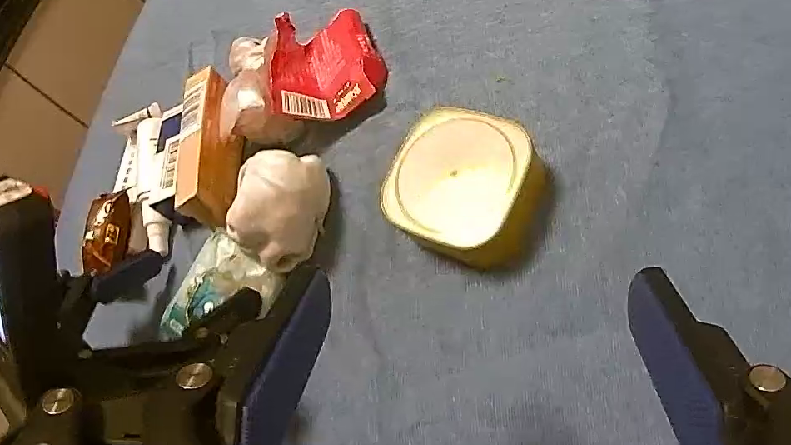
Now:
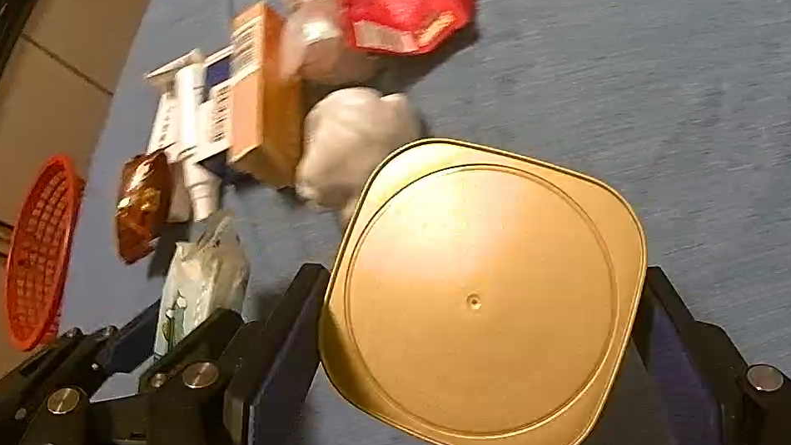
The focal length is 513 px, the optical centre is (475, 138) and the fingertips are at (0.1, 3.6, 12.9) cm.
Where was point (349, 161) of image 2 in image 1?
[266, 211]
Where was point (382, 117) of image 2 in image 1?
[297, 175]
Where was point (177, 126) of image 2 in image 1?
[137, 171]
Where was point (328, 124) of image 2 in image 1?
[251, 179]
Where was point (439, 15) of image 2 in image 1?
[352, 86]
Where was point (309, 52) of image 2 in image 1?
[241, 117]
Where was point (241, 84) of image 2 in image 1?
[187, 140]
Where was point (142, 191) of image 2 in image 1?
[105, 226]
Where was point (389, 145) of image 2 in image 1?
[300, 198]
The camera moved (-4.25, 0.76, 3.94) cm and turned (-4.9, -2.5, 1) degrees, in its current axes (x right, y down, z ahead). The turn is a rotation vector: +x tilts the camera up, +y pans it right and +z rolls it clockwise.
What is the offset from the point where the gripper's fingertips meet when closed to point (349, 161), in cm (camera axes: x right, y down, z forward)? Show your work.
Same point in image 1: (266, 211)
Lens distortion: too large to triangulate
Estimated depth ≈ 20.1 cm
Right of the camera = (x - centre x) · depth / focal length = (349 - 475) · 20.1 / 513 = -4.9 cm
Down from the camera = (y - centre y) · depth / focal length = (161 - 138) · 20.1 / 513 = 0.9 cm
From the fingertips = (right, down, depth) - fingertips = (-4.9, 0.9, 20.1) - (0.1, 3.6, 12.9) = (-5.0, -2.7, 7.2) cm
Would the fingertips close on that exact spot? no
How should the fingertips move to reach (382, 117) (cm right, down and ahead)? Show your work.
Same point in image 1: (297, 175)
Lens distortion: too large to triangulate
Estimated depth ≈ 21.7 cm
Right of the camera = (x - centre x) · depth / focal length = (382 - 475) · 21.7 / 513 = -3.9 cm
Down from the camera = (y - centre y) · depth / focal length = (117 - 138) · 21.7 / 513 = -0.9 cm
From the fingertips = (right, down, depth) - fingertips = (-3.9, -0.9, 21.7) - (0.1, 3.6, 12.9) = (-4.0, -4.5, 8.8) cm
Would the fingertips close on that exact spot? no
